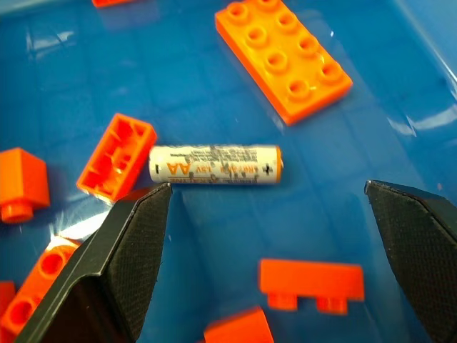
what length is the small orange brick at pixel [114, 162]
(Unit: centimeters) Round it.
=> 3 cm
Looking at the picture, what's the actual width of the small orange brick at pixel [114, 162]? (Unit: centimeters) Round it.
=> 2 cm
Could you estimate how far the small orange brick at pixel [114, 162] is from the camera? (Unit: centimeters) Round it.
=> 11 cm
